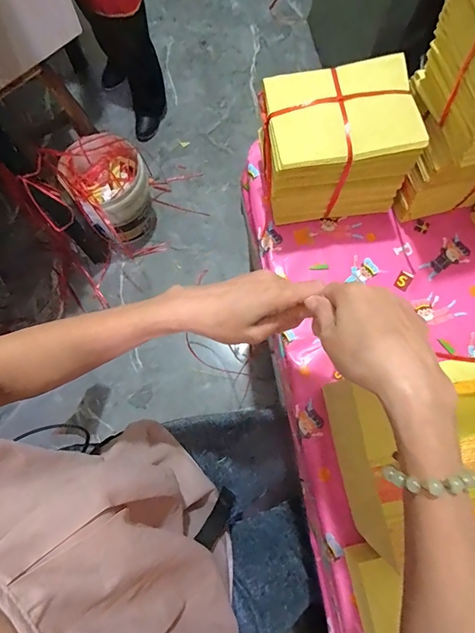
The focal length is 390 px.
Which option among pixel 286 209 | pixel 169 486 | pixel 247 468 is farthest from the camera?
pixel 247 468

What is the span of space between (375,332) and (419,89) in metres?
0.348

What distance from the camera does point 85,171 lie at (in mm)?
1176

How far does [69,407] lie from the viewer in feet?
3.035

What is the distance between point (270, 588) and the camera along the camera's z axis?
551mm

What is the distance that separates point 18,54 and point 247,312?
3.296 feet

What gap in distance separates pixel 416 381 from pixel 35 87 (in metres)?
1.722

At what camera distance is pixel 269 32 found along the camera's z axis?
153.5 cm

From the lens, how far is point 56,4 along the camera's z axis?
86.7 centimetres

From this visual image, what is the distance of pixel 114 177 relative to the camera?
1.200 metres

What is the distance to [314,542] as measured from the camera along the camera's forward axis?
473 millimetres

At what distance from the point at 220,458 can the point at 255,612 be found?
205mm

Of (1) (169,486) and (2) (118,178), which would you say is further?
(2) (118,178)

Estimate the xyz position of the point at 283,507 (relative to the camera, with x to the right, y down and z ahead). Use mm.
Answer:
(82, 337, 681)

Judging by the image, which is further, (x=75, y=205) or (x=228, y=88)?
(x=228, y=88)

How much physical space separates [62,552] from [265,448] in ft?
1.479

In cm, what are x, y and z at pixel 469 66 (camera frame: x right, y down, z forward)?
(21.7, -23.5, 36.1)

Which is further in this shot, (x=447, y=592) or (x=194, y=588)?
(x=194, y=588)

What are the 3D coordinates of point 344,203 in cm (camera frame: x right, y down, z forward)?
(14.0, -14.8, 50.3)

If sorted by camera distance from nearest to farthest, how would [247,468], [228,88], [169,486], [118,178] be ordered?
[169,486] → [247,468] → [118,178] → [228,88]

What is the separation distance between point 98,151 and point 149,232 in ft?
1.006

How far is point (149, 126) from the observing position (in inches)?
54.53

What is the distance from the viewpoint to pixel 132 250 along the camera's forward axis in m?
1.349
